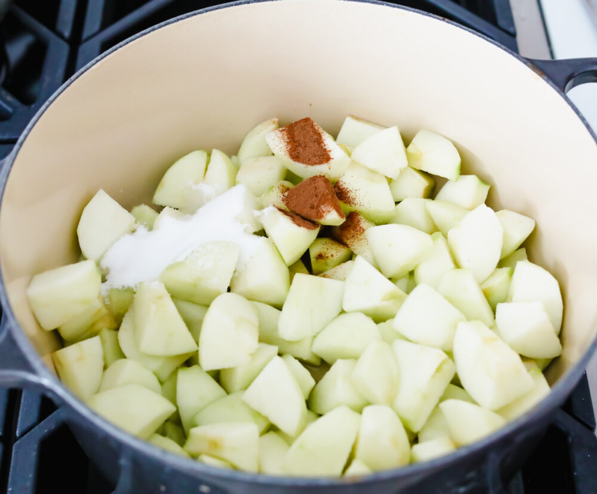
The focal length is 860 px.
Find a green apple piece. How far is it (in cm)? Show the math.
Location: (419, 381)
Opposite edges: (414, 431), (424, 346)
Size in the image = √((424 − 414)² + (431 − 346)²) = 86 px
Actual size ≈ 3.6 cm
Distance from the camera = focal length × actual size / size in the image = 860 × 3.6 / 86 = 36.0 cm
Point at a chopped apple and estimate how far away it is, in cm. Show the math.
Location: (488, 366)
Opposite edges: (458, 324), (513, 400)
Size in the image = √((513 − 458)² + (400 − 324)²) = 94 px
Actual size ≈ 3.8 cm
Distance from the camera = focal length × actual size / size in the image = 860 × 3.8 / 94 = 34.8 cm
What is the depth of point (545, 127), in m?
0.396
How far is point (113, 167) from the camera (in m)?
0.430
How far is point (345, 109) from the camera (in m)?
0.462
